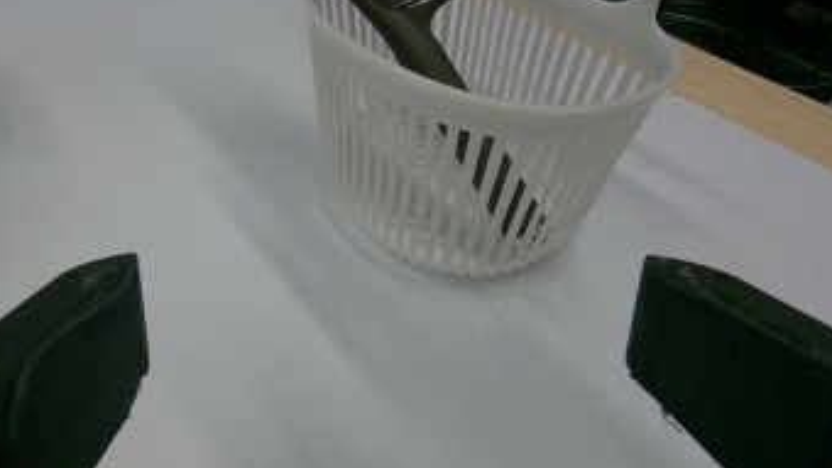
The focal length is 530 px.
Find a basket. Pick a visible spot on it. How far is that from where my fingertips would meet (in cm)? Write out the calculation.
Where the fingertips would meet: pixel (383, 273), depth ~ 11.2 cm
Basket: pixel (564, 55), depth ~ 21.5 cm
Forward = object depth - fingertip depth = 21.5 - 11.2 = 10.3 cm
Right of the fingertips ~ 8.2 cm
Down from the fingertips ~ -8.2 cm
Total distance = sqrt(forward**2 + right**2 + down**2) = sqrt(10.3**2 + 8.2**2 + (-8.2)**2) = 15.5 cm
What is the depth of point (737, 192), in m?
0.258
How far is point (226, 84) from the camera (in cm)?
32.9
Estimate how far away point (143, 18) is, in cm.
38.2
